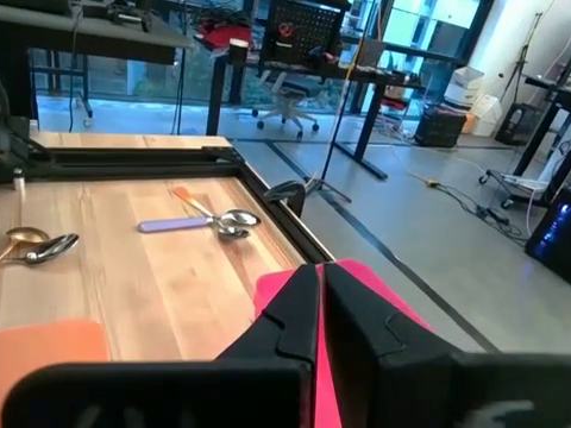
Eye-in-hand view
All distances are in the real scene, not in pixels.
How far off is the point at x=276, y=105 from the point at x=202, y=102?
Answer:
~69.4 cm
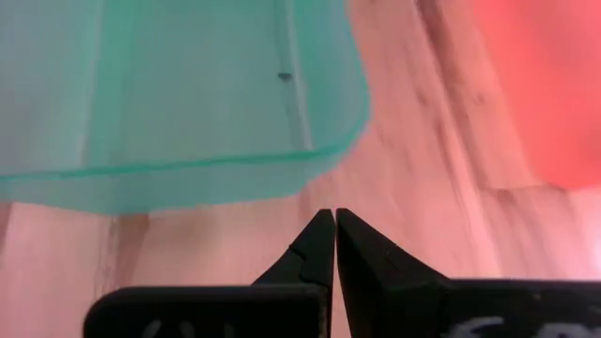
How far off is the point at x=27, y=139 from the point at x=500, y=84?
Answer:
~26.1 cm
